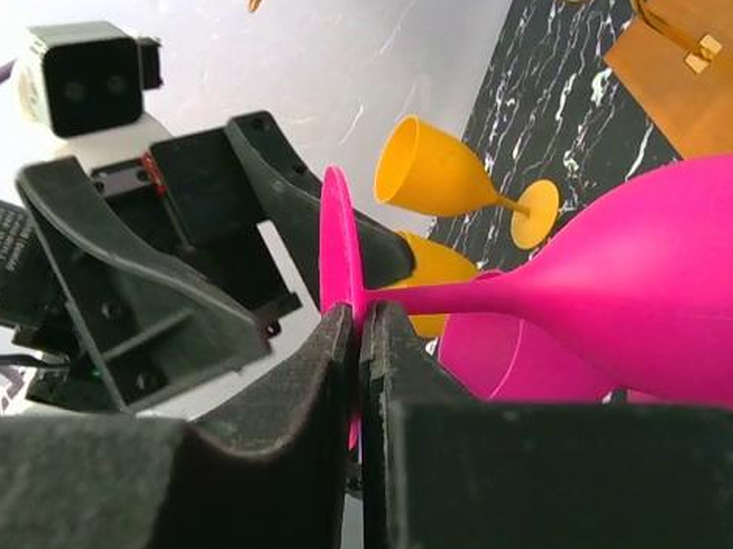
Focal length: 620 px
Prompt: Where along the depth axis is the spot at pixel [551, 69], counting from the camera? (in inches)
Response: 26.3 inches

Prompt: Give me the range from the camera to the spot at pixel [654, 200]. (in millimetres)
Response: 163 millimetres

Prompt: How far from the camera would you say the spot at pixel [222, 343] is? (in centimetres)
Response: 19.8 centimetres

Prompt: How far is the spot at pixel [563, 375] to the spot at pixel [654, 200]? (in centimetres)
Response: 18.3 centimetres

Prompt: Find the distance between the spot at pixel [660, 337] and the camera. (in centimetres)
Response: 15.6 centimetres

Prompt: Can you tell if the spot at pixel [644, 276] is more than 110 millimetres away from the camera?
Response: yes

